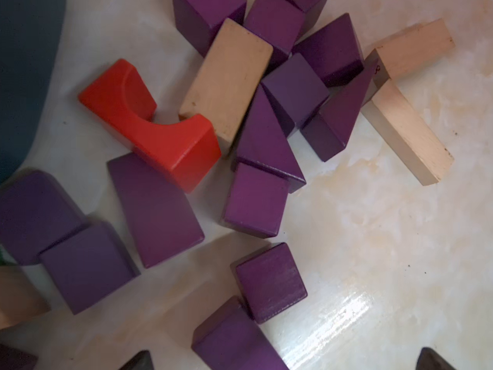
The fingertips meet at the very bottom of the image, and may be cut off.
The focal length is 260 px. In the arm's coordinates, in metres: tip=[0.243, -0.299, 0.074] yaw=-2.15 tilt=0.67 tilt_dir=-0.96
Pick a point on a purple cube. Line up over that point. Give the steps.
Purple cube: at (231, 345)
Where the gripper would land: (261, 332)
Offset right in the image ≈ -0.015 m
Offset up in the image ≈ -0.005 m
Image right, in the arm's axes = (cos(yaw), sin(yaw)) = (cos(-2.15), sin(-2.15)) = (-0.547, -0.837)
Image up, in the arm's axes = (-sin(yaw), cos(yaw)) = (0.837, -0.547)
Move = offset right * image right + offset up * image up = -0.015 * (-0.547, -0.837) + (-0.005) * (0.837, -0.547) = (0.004, 0.015) m
New position = tip + move = (0.243, -0.299) + (0.004, 0.015) = (0.247, -0.284) m
Distance to move = sqrt(0.004^2 + 0.015^2) = 0.016 m
Lined up before moving (within 0.02 m)? 0.016 < 0.02, so yes
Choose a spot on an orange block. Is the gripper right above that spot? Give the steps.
Orange block: at (179, 148)
Where the gripper would land: (261, 332)
Offset right in the image ≈ -0.040 m
Offset up in the image ≈ 0.079 m
Image right, in the arm's axes = (cos(yaw), sin(yaw)) = (cos(-2.15), sin(-2.15)) = (-0.547, -0.837)
Image up, in the arm's axes = (-sin(yaw), cos(yaw)) = (0.837, -0.547)
Move = offset right * image right + offset up * image up = -0.040 * (-0.547, -0.837) + 0.079 * (0.837, -0.547) = (0.088, -0.010) m
New position = tip + move = (0.243, -0.299) + (0.088, -0.010) = (0.331, -0.309) m
Distance to move = sqrt(0.088^2 + (-0.010)^2) = 0.089 m
Lined up (within 0.02 m)? 0.089 >= 0.02, so no
